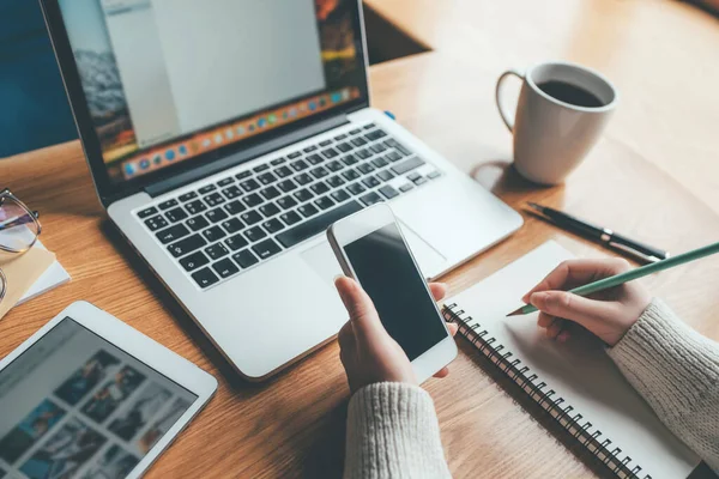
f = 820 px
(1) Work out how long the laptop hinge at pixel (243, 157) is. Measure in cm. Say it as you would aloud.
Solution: twenty centimetres
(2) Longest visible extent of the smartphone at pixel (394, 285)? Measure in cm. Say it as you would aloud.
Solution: thirteen centimetres
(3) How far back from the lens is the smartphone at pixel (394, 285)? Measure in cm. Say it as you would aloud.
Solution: sixty-three centimetres
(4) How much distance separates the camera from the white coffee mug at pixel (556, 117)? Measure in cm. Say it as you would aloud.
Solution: seventy-five centimetres
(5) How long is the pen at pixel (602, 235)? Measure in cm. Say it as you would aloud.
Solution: fourteen centimetres
